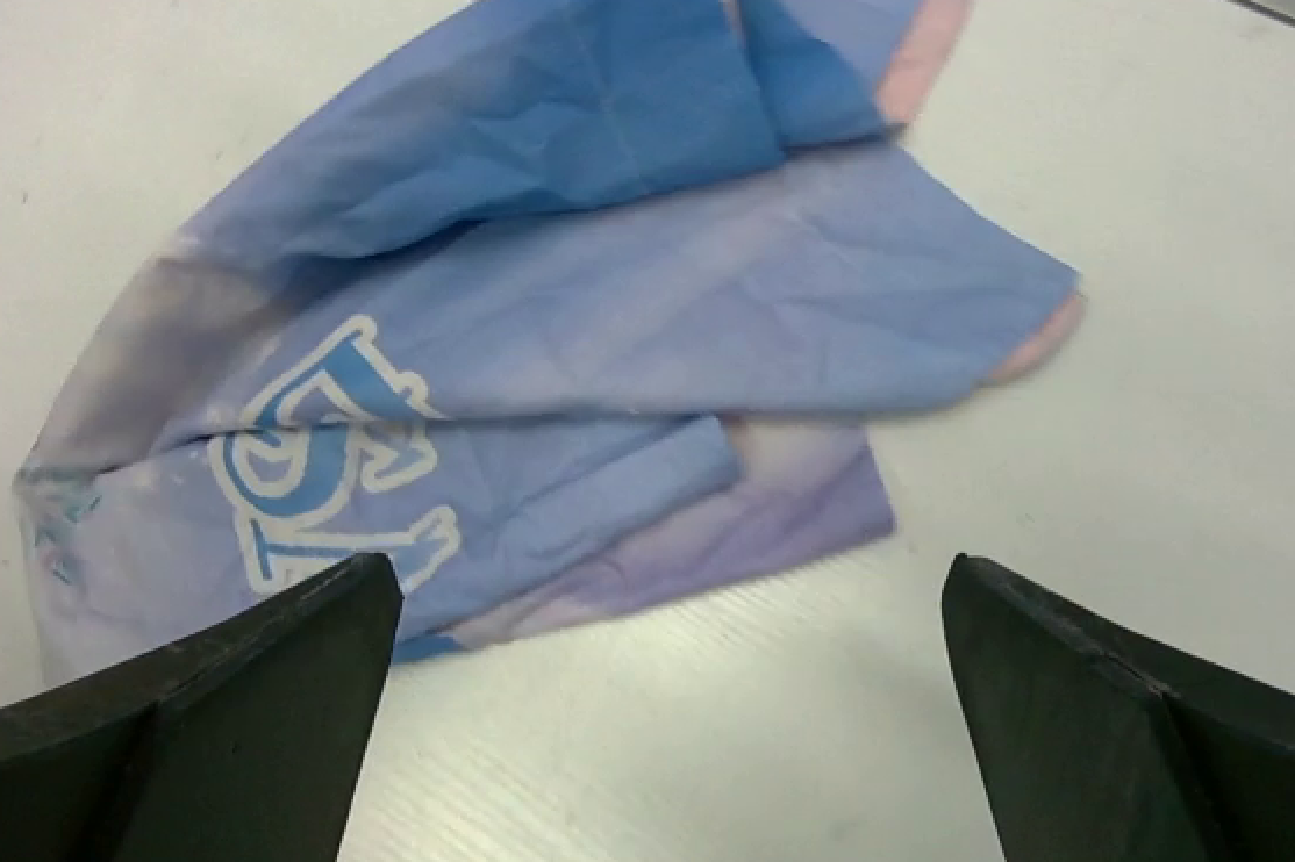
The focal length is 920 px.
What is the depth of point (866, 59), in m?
0.352
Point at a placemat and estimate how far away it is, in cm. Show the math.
Location: (580, 286)
Endpoints: (26, 457), (918, 165)
Span in the image = √((918 − 26)² + (457 − 165)²) = 939 px
Physical span ≈ 34.9 cm
Depth = focal length × physical span / span in the image = 920 × 34.9 / 939 = 34.2 cm
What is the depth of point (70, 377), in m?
0.331
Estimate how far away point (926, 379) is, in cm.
32.3
